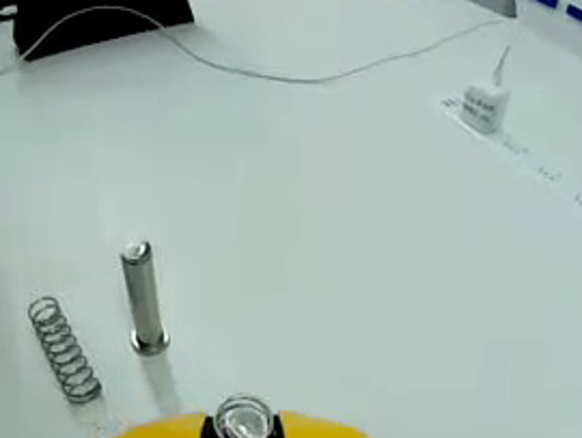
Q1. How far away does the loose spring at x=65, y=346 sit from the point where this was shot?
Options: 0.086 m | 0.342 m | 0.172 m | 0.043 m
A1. 0.172 m

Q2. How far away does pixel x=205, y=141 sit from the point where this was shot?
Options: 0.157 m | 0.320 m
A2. 0.320 m

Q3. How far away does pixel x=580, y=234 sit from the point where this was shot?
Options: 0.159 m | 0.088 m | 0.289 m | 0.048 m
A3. 0.289 m

